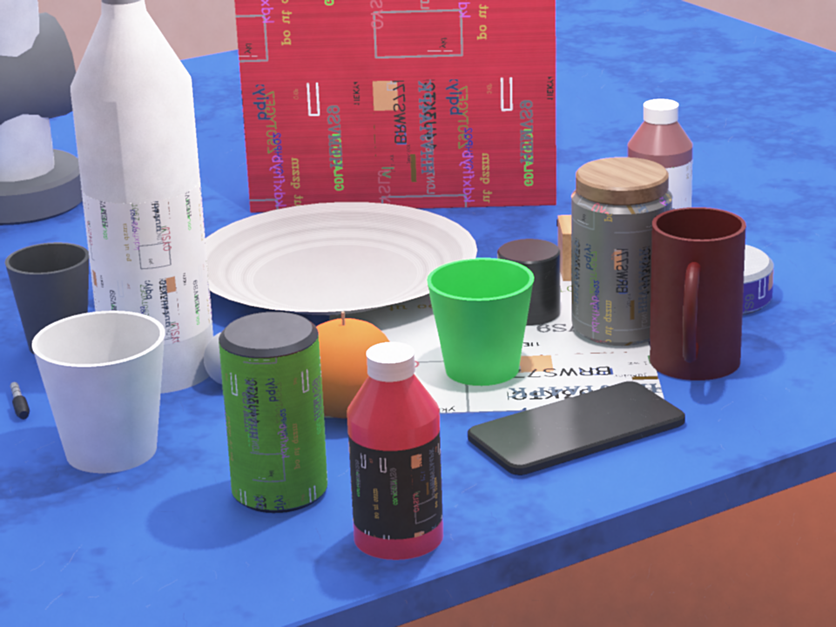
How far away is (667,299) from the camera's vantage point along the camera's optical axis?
4.625 feet

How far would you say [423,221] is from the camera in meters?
1.688

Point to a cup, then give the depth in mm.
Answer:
(104, 394), 1291 mm

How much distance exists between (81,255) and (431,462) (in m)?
0.446

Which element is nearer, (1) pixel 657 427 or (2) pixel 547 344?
(1) pixel 657 427

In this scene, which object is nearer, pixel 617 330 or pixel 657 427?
pixel 657 427

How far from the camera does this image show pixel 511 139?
1748 mm

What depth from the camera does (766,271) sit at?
5.024ft

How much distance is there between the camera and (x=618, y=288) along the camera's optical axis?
4.788 ft

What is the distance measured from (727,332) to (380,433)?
0.358 meters

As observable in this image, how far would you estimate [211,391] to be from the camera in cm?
143.9

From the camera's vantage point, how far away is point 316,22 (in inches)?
67.16

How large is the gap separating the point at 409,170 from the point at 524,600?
857mm

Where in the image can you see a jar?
(615, 247)

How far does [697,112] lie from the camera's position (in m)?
2.011

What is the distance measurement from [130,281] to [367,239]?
0.337 meters

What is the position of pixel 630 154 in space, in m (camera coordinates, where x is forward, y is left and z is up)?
(1.662, -0.187, 0.140)

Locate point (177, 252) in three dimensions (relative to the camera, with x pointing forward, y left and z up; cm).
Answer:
(140.2, 17.9, 4.6)

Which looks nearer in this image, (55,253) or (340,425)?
(340,425)
